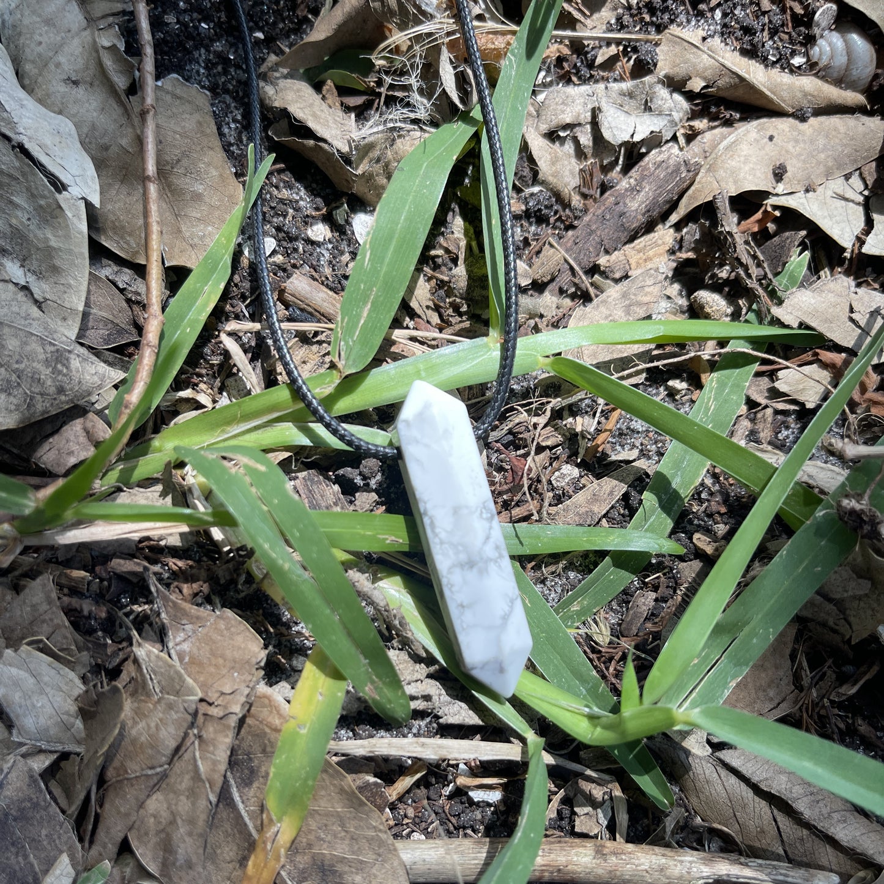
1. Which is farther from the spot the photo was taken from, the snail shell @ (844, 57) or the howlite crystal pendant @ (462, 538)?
snail shell
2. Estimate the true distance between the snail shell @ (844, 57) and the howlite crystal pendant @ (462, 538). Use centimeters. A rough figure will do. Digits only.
9
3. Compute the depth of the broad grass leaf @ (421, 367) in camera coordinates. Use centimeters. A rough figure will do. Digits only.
10
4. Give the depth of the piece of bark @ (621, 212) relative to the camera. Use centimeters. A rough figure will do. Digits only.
12
